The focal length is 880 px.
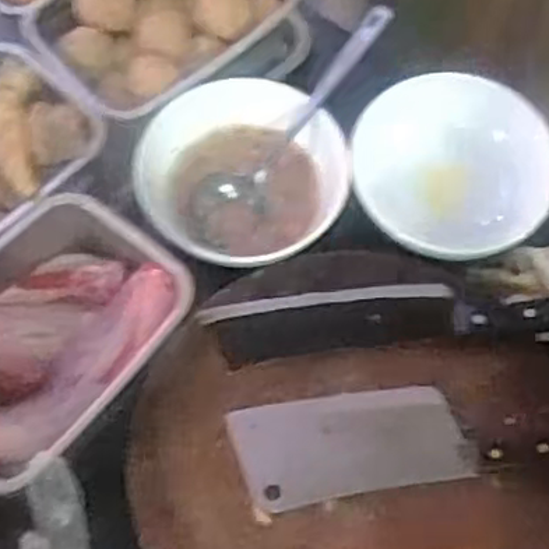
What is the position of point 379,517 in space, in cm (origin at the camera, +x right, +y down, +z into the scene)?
(7.7, 18.0, 63.6)

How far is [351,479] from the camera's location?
25.30 inches

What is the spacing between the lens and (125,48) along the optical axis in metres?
0.747

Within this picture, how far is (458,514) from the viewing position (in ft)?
2.067

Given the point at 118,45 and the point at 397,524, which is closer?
the point at 397,524

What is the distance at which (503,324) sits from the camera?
66.0 cm

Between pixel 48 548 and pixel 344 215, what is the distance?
13.80 inches

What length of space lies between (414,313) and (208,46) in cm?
29.4

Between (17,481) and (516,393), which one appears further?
(516,393)

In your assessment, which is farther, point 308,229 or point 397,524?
point 308,229

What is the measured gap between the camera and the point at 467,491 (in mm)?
635

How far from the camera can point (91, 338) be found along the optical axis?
2.155ft

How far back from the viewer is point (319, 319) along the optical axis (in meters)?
0.679

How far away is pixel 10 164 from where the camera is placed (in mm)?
668

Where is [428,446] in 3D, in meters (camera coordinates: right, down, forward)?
(0.115, 0.129, 0.645)

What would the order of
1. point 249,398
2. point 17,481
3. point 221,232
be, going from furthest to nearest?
1. point 221,232
2. point 249,398
3. point 17,481

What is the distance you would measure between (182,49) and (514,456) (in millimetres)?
434

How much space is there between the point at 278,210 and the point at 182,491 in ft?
0.806

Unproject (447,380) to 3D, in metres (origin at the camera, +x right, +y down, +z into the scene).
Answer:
(0.131, 0.080, 0.653)

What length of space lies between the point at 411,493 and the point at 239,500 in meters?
0.127

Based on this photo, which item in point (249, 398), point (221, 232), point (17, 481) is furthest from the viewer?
point (221, 232)

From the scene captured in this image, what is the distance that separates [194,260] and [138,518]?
20.6 centimetres

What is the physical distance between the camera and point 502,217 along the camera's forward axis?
0.703 m
